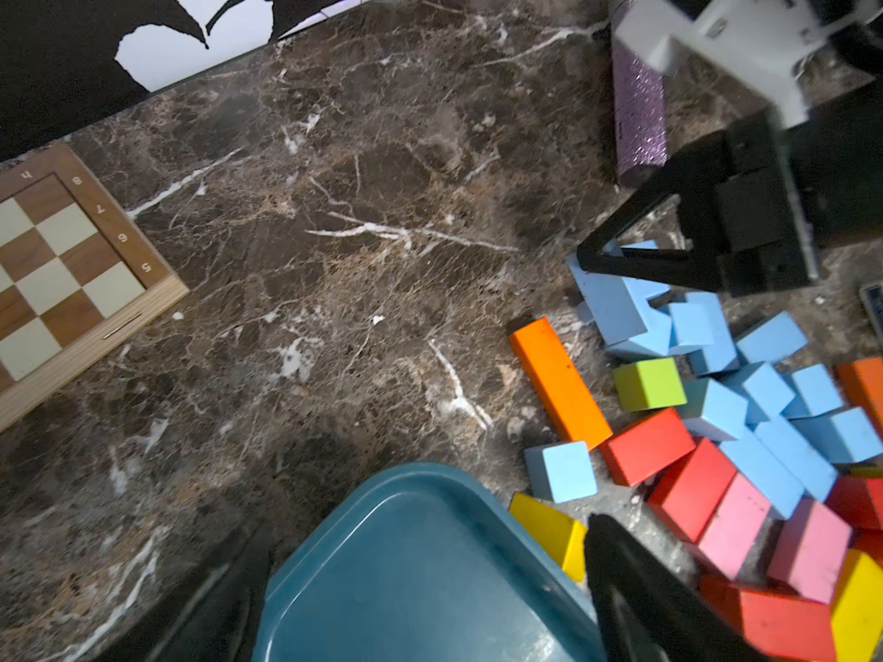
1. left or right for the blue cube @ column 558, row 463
Right
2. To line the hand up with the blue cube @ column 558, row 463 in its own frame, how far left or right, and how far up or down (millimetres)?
Right 84 millimeters, down 88 millimeters
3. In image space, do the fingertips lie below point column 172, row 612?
No
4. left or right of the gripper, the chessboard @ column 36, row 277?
Left
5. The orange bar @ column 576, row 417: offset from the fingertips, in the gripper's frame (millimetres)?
Right 106 millimeters, down 82 millimeters, forward 137 millimeters
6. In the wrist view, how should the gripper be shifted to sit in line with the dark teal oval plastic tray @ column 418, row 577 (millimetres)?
Left 2 millimeters, down 143 millimeters
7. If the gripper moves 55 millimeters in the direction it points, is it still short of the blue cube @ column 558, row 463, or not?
Yes
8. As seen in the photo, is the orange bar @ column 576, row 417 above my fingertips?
Yes
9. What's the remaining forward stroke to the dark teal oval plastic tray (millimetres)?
72 millimeters
